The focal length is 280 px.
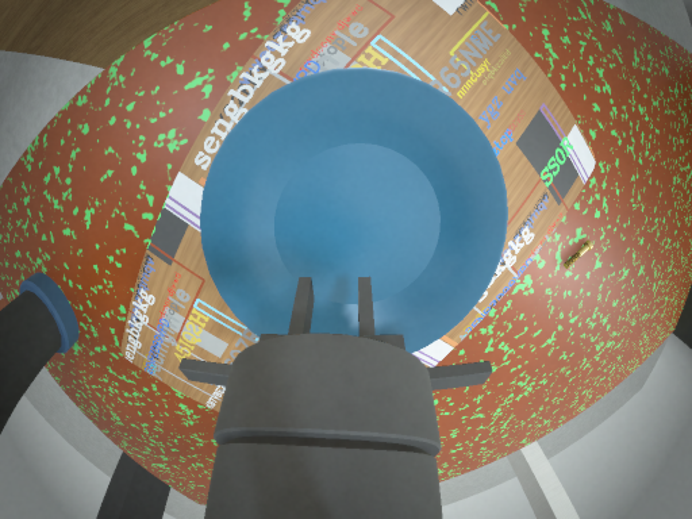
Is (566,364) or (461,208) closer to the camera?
(461,208)

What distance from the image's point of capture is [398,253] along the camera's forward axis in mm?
175

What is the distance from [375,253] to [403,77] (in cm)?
10.5

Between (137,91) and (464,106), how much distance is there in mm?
215

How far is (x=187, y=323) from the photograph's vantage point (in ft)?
0.618

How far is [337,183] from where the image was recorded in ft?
0.509

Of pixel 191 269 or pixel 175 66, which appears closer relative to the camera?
pixel 175 66

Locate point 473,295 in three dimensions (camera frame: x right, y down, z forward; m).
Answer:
(0.086, 0.024, 0.173)

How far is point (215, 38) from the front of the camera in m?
0.118

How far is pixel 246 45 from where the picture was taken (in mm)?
123

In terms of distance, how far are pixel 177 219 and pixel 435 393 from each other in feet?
0.894

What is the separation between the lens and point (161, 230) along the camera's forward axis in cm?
15.9

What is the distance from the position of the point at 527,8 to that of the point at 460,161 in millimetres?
154

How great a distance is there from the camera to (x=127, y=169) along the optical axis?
0.142m

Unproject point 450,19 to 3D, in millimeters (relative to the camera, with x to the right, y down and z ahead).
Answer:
(67, -153, 121)

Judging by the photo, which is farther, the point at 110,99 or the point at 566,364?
the point at 566,364

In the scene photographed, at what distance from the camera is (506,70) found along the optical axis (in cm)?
13.5
